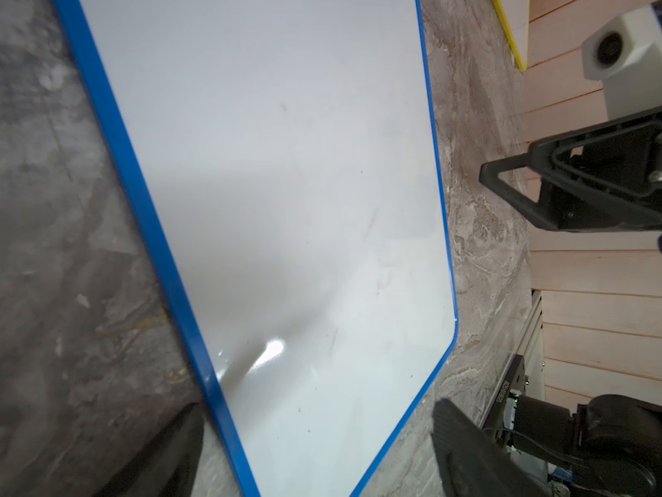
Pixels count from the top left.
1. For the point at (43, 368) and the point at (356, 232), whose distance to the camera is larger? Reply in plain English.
The point at (356, 232) is deeper.
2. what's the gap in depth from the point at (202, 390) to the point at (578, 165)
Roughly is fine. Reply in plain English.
Roughly 4 in.
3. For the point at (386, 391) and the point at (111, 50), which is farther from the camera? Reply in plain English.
The point at (386, 391) is farther.
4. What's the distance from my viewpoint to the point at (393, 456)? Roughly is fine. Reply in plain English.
That's 7 in.
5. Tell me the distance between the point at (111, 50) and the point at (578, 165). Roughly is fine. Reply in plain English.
Looks like 10 in.
